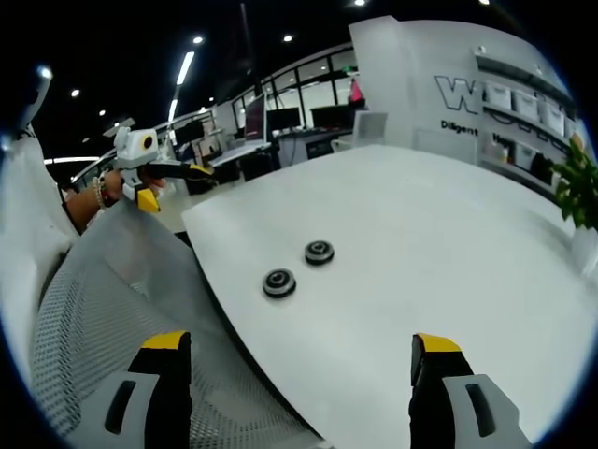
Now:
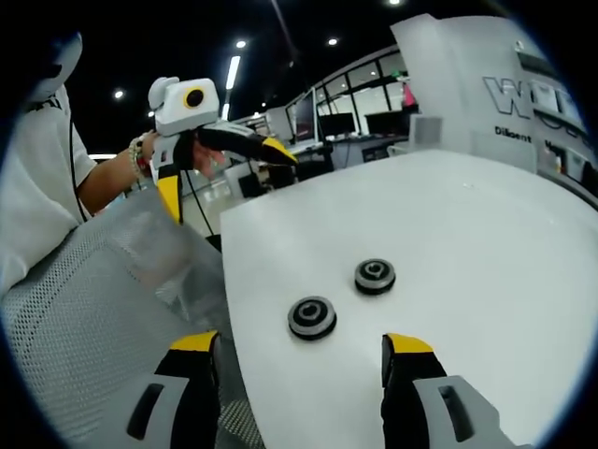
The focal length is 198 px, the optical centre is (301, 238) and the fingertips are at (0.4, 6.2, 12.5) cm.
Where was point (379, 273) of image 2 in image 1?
[322, 250]
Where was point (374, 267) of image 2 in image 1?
[318, 246]
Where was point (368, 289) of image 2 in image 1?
[315, 261]
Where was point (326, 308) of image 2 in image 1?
[288, 275]
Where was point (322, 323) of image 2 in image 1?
[286, 285]
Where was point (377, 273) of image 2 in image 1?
[320, 250]
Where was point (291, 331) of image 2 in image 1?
[265, 292]
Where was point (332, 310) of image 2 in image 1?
[292, 277]
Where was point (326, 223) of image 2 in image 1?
[278, 216]
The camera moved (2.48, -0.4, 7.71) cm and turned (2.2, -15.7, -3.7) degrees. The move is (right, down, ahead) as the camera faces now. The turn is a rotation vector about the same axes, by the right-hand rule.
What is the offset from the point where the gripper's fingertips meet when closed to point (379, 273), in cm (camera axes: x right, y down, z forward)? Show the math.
In image 1: (322, 250)
Lens distortion: too large to triangulate
Depth by eye: about 18.2 cm
Right of the camera: about 7.7 cm
Down from the camera: about 3.5 cm
Offset = (right, down, depth) - fingertips = (7.7, 3.5, 18.2) - (0.4, 6.2, 12.5) = (7.3, -2.7, 5.7) cm
Would the fingertips close on that exact spot? no
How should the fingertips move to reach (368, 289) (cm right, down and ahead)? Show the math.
In image 1: (315, 261)
Lens distortion: too large to triangulate
Depth by eye: about 17.9 cm
Right of the camera: about 6.5 cm
Down from the camera: about 4.9 cm
Offset = (right, down, depth) - fingertips = (6.5, 4.9, 17.9) - (0.4, 6.2, 12.5) = (6.1, -1.3, 5.4) cm
Would the fingertips close on that exact spot? no
